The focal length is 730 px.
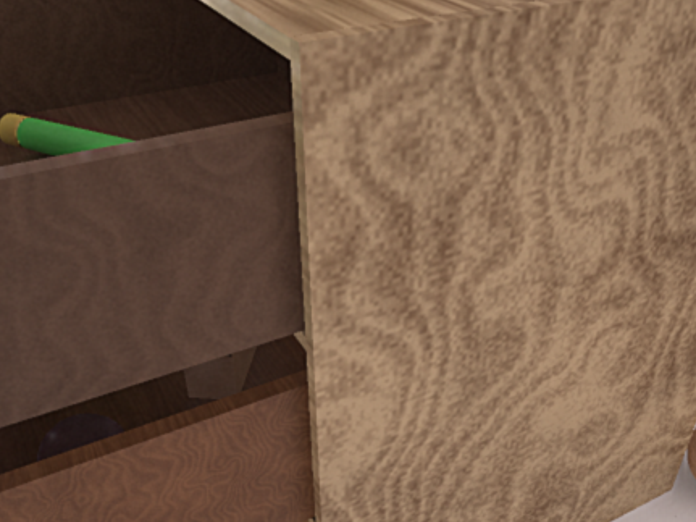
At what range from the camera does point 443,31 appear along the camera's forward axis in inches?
8.69

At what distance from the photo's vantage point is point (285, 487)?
303 millimetres

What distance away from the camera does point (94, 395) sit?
23.7 cm

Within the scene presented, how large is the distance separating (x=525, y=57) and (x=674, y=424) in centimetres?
27.9

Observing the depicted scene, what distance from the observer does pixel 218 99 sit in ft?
1.507

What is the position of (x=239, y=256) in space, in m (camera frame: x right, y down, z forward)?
(-0.035, -0.001, 0.238)

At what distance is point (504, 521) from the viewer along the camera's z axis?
1.257 feet

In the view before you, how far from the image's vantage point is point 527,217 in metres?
0.277

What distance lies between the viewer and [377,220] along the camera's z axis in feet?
0.797

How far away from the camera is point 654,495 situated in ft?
1.513

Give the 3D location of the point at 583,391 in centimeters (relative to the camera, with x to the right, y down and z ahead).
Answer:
(11.7, 6.5, 35.7)

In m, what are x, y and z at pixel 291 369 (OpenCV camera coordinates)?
(-0.031, 0.060, 0.403)

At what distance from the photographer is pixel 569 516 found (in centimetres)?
41.7
